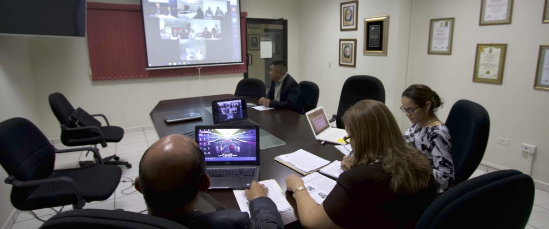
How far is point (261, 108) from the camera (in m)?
3.316
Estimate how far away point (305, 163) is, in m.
1.770
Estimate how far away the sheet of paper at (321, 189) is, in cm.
148.1
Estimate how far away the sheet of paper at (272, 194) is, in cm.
139.9
